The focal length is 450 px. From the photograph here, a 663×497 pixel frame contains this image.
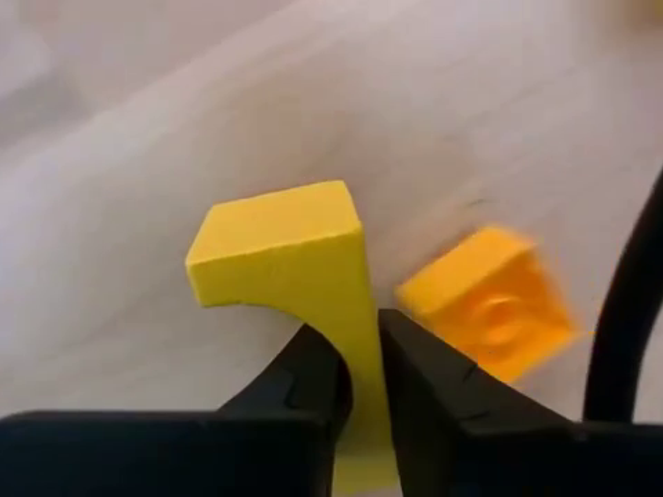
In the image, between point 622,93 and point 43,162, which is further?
point 622,93

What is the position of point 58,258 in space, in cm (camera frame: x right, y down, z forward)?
(-7.3, 0.3, 11.4)

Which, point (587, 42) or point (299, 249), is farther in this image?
point (587, 42)

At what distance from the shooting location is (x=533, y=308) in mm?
117

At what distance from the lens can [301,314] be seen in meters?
0.079

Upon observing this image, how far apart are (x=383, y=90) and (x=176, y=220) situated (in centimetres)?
6.4

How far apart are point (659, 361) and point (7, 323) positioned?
0.675ft

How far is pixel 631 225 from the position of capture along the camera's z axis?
14.0 centimetres

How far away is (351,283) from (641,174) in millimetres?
109

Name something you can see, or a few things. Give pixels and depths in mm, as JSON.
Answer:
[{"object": "yellow block", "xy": [294, 262], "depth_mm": 75}]

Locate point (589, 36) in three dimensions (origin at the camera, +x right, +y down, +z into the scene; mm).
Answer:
(68, -56, 121)

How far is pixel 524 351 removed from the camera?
0.392ft

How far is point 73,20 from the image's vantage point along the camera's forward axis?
0.100m

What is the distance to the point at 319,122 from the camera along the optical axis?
11.6cm

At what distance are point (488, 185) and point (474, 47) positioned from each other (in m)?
0.037

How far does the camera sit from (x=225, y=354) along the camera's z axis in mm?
130

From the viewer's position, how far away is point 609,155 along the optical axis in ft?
0.434
